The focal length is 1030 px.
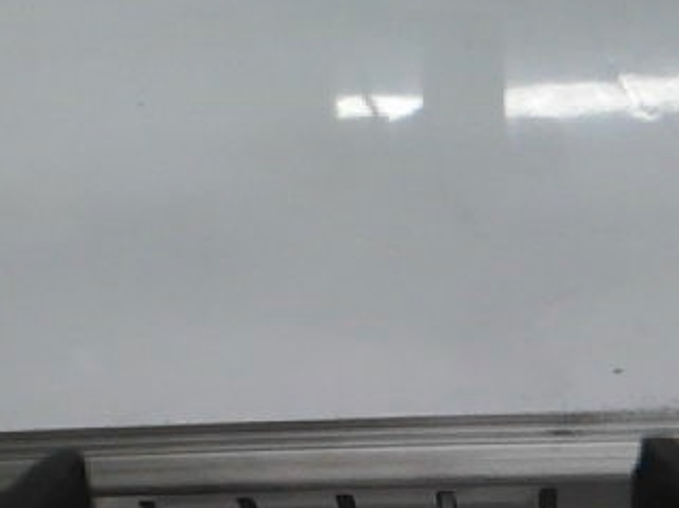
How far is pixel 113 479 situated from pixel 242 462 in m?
0.037

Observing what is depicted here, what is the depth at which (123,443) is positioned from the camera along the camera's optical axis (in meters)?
0.297

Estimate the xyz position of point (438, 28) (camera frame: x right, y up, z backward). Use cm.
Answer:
(2.5, 5.7, -25.9)

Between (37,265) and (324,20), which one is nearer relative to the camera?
(324,20)

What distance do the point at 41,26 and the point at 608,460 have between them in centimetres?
18.9

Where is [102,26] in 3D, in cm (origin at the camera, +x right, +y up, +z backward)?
(-6.1, 5.9, -26.9)

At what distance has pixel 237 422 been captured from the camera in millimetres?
292

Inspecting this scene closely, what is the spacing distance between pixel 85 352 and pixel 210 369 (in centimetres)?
3.6

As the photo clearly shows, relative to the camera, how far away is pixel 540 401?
0.920ft

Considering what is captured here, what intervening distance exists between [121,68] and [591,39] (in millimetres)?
121

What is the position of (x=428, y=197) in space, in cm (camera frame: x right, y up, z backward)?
(2.3, 1.5, -27.0)

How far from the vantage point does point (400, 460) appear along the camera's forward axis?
11.23 inches

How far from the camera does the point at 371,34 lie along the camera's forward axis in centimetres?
26.2

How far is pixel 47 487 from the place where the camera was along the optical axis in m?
0.101

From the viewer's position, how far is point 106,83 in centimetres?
27.3

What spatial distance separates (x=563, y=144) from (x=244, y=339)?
0.330 ft

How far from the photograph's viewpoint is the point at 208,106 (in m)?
0.271

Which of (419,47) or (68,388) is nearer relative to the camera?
(419,47)

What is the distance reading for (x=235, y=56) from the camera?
26.7cm

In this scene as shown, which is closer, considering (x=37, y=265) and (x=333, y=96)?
(x=333, y=96)

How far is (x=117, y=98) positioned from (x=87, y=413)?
0.296ft
